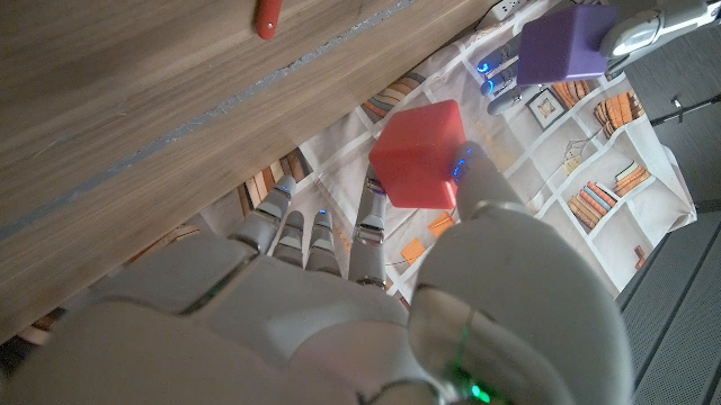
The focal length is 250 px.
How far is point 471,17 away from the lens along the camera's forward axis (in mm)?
650

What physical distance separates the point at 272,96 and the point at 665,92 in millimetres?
2000

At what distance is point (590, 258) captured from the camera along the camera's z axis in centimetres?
70.3

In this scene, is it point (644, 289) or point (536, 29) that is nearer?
point (536, 29)

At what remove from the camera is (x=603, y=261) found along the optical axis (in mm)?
709

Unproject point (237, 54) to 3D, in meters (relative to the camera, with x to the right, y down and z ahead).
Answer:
(-0.129, -0.147, 0.254)

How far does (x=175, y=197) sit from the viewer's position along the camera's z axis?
1.311 feet

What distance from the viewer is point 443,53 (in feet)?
2.218

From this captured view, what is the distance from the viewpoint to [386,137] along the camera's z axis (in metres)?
0.141

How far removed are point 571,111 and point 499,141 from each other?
0.861 feet

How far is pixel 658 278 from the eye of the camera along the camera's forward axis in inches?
52.57

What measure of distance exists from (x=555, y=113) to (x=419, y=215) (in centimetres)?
51.0

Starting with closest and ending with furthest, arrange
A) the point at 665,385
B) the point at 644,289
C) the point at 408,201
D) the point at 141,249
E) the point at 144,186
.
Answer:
the point at 408,201 < the point at 144,186 < the point at 141,249 < the point at 665,385 < the point at 644,289

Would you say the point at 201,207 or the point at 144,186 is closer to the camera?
the point at 144,186

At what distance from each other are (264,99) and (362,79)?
23.4 centimetres

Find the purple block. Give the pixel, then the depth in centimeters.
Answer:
[569, 42], 16.6 centimeters

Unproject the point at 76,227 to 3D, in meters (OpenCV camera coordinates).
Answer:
(-0.349, 0.018, 0.305)

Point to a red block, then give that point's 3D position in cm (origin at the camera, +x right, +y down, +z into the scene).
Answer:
(419, 154), at (2.7, -2.6, 12.5)

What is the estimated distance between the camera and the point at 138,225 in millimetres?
395
